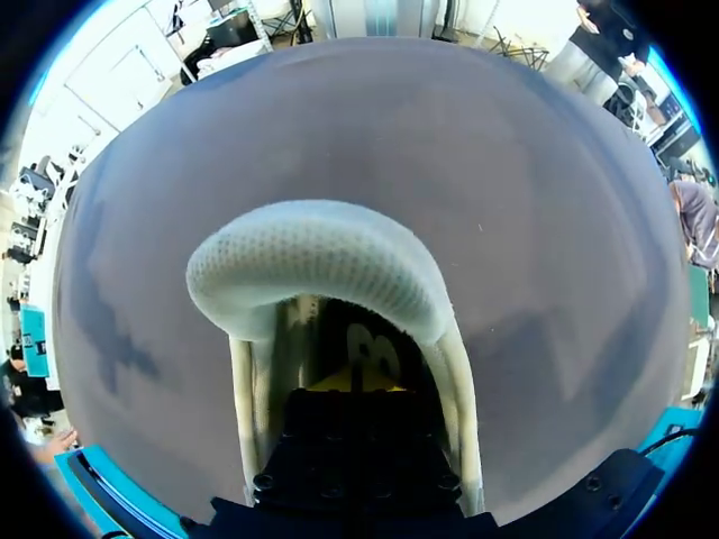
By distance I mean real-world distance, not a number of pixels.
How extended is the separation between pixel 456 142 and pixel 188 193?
240 mm

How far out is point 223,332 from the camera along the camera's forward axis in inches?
5.70

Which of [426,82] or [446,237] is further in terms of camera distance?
[426,82]

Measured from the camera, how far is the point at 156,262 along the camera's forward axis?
0.16m

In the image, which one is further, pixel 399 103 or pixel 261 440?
pixel 399 103

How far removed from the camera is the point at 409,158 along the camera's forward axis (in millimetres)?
158

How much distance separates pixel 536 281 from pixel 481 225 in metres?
0.06

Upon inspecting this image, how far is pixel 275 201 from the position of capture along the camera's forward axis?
159 millimetres

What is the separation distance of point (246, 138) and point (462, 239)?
0.20m

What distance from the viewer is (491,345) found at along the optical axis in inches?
5.18

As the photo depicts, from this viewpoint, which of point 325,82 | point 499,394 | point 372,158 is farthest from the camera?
point 325,82

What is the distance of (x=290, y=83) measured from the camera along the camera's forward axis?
18.7cm

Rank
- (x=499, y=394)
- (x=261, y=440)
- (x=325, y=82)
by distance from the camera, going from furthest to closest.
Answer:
1. (x=325, y=82)
2. (x=499, y=394)
3. (x=261, y=440)

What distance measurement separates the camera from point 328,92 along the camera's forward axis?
0.18m

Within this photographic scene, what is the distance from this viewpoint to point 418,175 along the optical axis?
0.15 m

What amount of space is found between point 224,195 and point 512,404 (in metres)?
0.27

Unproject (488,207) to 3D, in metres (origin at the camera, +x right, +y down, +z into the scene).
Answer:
(0.094, -0.049, 0.148)

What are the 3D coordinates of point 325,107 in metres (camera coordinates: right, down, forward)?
(-0.030, -0.151, 0.174)

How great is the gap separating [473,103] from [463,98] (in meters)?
0.01

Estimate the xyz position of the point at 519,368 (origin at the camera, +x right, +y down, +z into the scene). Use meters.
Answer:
(0.111, 0.065, 0.126)

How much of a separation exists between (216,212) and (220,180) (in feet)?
0.10

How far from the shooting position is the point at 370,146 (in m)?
0.16

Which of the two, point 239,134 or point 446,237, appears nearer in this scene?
point 446,237
